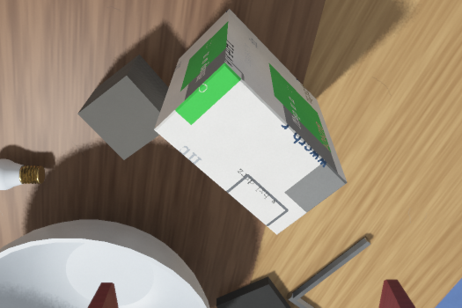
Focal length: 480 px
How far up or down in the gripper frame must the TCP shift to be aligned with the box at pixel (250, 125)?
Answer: 1.6 cm up.
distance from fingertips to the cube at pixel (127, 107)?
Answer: 15.0 cm.
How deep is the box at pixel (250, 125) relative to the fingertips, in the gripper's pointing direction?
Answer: 7.8 cm.
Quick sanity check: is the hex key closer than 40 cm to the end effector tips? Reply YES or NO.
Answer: YES.
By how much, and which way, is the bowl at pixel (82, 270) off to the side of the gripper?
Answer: 11.6 cm to the left.
